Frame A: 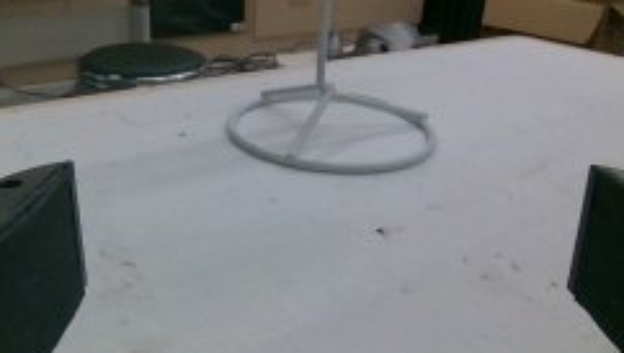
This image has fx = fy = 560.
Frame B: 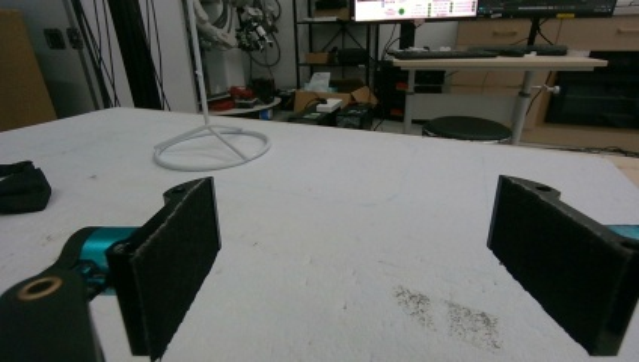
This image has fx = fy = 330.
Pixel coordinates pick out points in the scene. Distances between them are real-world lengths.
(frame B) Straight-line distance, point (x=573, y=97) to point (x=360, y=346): 258 centimetres.
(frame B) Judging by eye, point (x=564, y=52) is 144 centimetres from the camera.
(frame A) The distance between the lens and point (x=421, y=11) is 348 centimetres.
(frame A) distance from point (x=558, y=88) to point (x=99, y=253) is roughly 43 centimetres
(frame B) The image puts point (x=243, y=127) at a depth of 49 centimetres.
